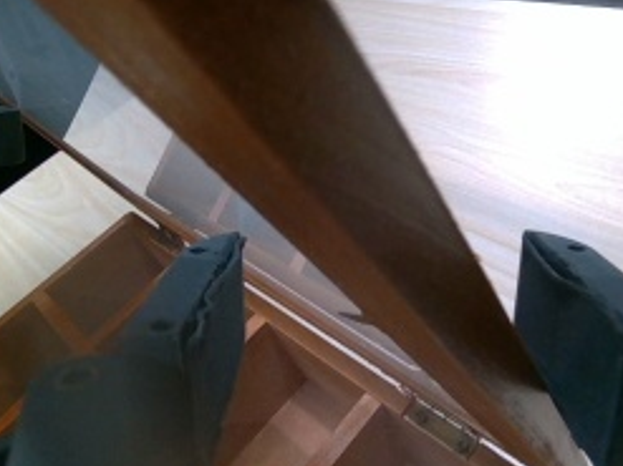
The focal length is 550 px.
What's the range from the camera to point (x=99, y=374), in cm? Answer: 7.0 centimetres
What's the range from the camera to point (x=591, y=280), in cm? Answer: 7.4 centimetres
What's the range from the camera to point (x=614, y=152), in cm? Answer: 29.4 centimetres
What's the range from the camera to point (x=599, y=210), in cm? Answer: 27.1 centimetres
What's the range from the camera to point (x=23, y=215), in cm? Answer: 46.0 centimetres
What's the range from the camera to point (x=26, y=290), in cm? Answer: 38.5 centimetres
